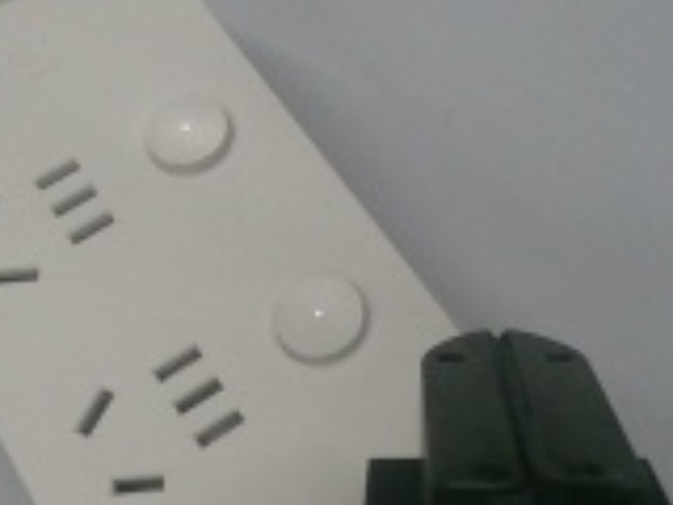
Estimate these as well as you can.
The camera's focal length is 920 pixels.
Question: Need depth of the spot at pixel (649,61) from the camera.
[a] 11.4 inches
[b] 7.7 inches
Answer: b

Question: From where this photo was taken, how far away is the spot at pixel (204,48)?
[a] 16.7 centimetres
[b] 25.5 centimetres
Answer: a

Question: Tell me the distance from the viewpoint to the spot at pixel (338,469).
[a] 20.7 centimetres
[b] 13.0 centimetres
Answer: b

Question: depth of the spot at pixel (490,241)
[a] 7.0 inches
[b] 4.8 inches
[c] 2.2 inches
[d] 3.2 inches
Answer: a

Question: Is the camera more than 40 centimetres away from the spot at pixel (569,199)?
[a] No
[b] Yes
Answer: a

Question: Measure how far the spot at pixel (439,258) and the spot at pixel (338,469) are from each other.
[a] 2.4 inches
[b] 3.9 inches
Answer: a

